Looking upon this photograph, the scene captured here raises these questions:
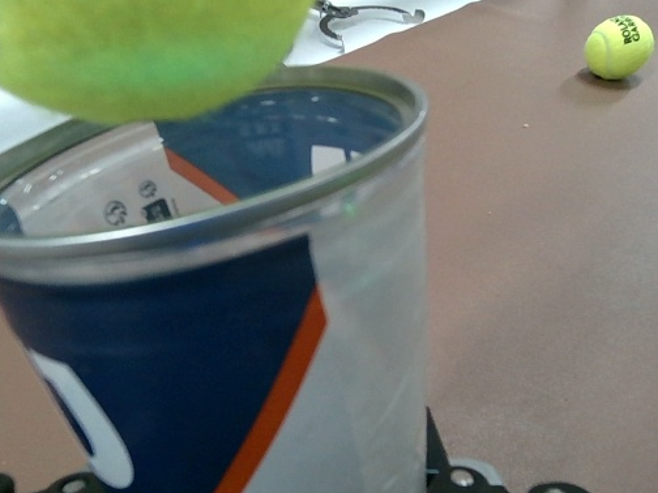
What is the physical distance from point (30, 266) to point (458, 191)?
0.394m

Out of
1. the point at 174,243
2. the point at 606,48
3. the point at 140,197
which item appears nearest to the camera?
the point at 174,243

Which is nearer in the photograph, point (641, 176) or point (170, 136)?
point (170, 136)

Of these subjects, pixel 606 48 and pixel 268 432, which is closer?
pixel 268 432

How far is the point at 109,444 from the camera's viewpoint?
0.079 metres

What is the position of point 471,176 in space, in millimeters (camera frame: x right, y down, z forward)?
(125, -61, 441)

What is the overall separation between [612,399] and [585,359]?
0.028 meters

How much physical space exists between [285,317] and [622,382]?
0.278m

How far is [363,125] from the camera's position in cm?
11.4

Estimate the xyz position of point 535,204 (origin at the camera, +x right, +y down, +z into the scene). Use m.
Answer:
(0.168, -0.034, 0.408)

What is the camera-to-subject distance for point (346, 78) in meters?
0.115

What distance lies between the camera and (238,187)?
5.06 inches

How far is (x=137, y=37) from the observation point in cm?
7.3

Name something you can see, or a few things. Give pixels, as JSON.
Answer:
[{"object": "open clear-and-blue can", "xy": [218, 369]}]

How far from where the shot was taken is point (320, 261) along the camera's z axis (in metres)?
0.069

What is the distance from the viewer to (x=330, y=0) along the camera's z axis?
87.1 cm

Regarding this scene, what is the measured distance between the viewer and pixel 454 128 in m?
0.508

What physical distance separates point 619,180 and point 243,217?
451 millimetres
